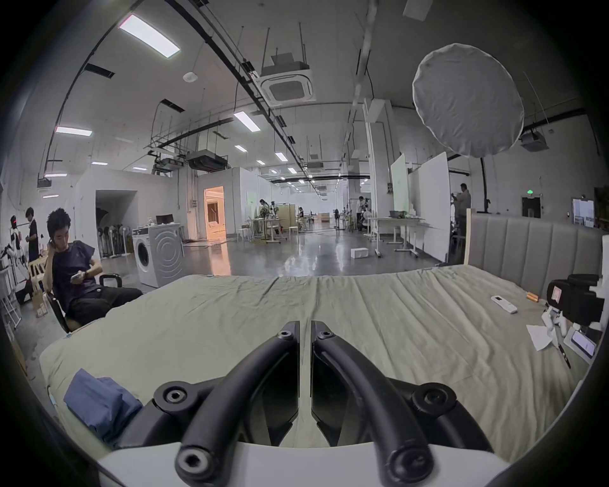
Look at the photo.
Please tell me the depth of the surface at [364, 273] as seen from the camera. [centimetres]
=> 244.7 cm
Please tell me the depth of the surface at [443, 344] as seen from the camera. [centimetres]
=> 35.0 cm
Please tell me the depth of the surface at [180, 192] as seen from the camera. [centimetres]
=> 620.6 cm
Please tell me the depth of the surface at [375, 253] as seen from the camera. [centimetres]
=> 356.4 cm
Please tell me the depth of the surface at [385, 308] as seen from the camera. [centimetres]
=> 60.3 cm
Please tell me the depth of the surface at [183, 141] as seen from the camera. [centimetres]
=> 557.2 cm
